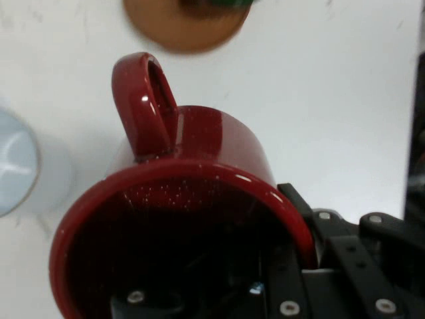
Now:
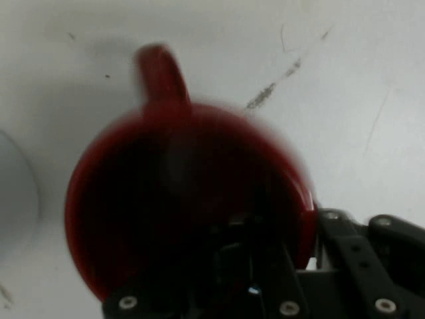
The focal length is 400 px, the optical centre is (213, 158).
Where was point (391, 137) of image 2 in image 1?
[266, 146]
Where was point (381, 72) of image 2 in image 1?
[258, 112]
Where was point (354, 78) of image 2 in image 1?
[244, 114]
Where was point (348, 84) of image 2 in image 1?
[241, 118]
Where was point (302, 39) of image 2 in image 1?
[216, 94]
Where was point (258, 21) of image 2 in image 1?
[194, 85]
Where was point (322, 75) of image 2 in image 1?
[227, 112]
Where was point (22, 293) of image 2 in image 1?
[51, 231]
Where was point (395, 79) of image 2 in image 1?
[266, 116]
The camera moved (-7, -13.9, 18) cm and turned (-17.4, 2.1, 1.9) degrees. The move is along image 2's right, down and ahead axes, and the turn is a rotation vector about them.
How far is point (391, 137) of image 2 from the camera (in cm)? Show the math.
Same point in image 1: (266, 146)
Lens distortion: small
With the camera's turn undone = (266, 146) rotated by (17.4, -2.1, -1.9) degrees = (251, 18)
Parallax in x = 251 − 391 = -140 px
Pixels from centre = 251 − 213 = 38 px
Depth = (focal length × move right − pixels from centre × move ahead) ÷ parallax = (400 × (-7) − 38 × 18) ÷ (-140) = (-2800 − 684) ÷ (-140) = -3484 ÷ (-140) = 24.9 cm
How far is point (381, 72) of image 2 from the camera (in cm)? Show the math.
Same point in image 1: (258, 112)
Lens distortion: small
With the camera's turn undone = (258, 112) rotated by (17.4, -2.1, -1.9) degrees = (243, -21)
Parallax in x = 243 − 381 = -138 px
Pixels from centre = 243 − 213 = 30 px
Depth = (focal length × move right − pixels from centre × move ahead) ÷ parallax = (400 × (-7) − 30 × 18) ÷ (-138) = (-2800 − 540) ÷ (-138) = -3340 ÷ (-138) = 24.2 cm
